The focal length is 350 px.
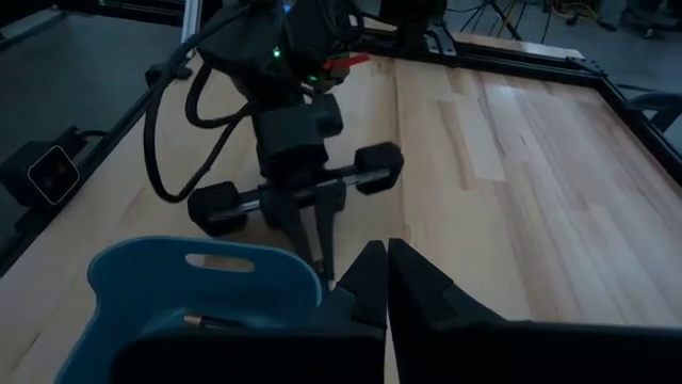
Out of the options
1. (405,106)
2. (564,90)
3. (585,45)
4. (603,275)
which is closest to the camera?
(603,275)

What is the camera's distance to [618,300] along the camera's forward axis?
33.1 cm

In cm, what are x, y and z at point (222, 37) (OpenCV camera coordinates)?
(-9.1, -11.6, 25.8)

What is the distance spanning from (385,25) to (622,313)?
61.5cm

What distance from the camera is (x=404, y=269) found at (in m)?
0.082

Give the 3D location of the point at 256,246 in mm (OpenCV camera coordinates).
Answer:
(-59, 35, 234)

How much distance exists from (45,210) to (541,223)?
503 mm

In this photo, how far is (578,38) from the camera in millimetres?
3268

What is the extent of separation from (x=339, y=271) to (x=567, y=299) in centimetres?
21.7

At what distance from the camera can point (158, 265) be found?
0.251 metres

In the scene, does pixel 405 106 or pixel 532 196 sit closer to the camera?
pixel 532 196

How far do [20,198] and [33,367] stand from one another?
148 millimetres

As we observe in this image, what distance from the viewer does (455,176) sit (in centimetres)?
43.0

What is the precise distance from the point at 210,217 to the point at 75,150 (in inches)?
7.15

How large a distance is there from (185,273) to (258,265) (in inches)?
2.47

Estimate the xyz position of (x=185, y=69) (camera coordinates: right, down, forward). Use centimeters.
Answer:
(-23.7, -18.6, 51.8)

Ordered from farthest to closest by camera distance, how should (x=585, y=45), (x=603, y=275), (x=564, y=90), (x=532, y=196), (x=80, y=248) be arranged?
1. (x=585, y=45)
2. (x=564, y=90)
3. (x=532, y=196)
4. (x=603, y=275)
5. (x=80, y=248)

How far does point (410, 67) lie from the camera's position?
621 mm

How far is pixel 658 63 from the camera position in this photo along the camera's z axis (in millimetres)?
3066

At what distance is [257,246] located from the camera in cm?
23.4

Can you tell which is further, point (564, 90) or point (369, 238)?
point (564, 90)

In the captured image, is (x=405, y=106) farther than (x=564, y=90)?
No

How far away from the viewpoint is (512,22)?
10.905ft
